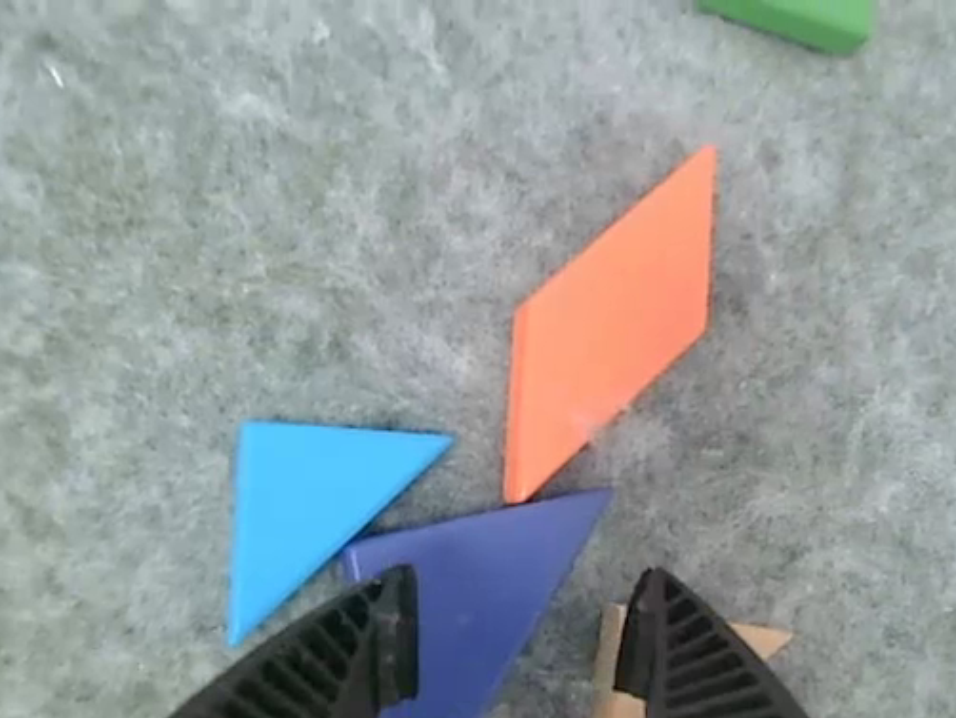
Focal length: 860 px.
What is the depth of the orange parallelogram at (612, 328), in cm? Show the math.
Physical size ≈ 2.6 cm
Edge pixels: (558, 270), (657, 376)
Apparent size = √((657 - 558)² + (376 - 270)²) = 145 px
Depth = focal length × physical size / apparent size = 860 × 2.6 / 145 = 15.4 cm
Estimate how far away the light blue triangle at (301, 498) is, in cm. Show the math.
Physical size ≈ 2.5 cm
Edge pixels: (238, 430), (344, 545)
Apparent size = √((344 - 238)² + (545 - 430)²) = 156 px
Depth = focal length × physical size / apparent size = 860 × 2.5 / 156 = 13.8 cm
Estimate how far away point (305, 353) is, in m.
0.145
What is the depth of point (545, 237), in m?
0.157
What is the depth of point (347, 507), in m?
0.138
